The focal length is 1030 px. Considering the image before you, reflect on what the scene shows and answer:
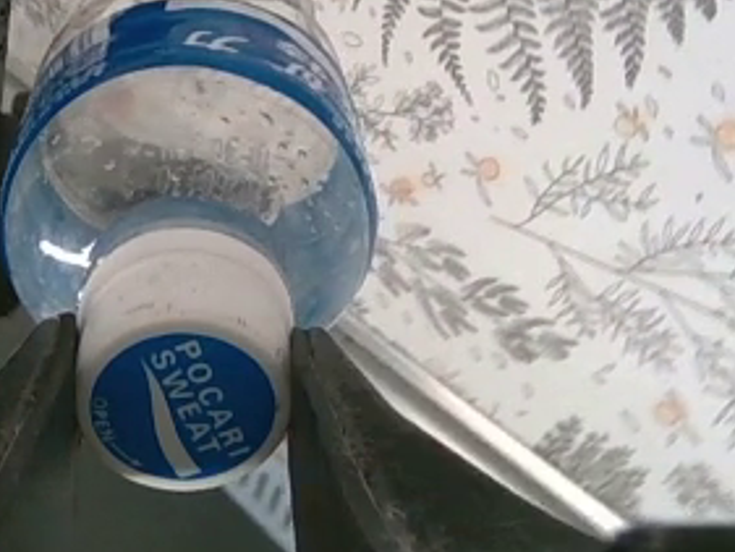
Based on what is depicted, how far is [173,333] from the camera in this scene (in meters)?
0.14

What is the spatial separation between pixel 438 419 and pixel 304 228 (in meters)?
0.27

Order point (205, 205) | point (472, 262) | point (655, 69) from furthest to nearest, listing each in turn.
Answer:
point (472, 262) → point (655, 69) → point (205, 205)

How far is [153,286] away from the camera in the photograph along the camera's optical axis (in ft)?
0.46

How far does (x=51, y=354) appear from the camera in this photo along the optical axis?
12.9 cm

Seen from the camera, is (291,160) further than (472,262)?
No

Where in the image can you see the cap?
(181, 383)

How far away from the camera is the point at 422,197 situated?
424 millimetres

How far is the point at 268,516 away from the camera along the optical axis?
0.259ft

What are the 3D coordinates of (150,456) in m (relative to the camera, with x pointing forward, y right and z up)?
(0.092, -0.020, -0.016)

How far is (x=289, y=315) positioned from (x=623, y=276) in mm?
247

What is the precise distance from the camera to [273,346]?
14.0 centimetres

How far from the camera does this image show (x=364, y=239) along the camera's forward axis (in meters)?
0.19

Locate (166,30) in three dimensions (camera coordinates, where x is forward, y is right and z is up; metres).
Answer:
(0.174, -0.035, 0.043)

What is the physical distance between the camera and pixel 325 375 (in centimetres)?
12.6

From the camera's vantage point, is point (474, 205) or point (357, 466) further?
point (474, 205)

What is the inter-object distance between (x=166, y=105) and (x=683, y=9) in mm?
233

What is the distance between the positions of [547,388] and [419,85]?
0.416ft
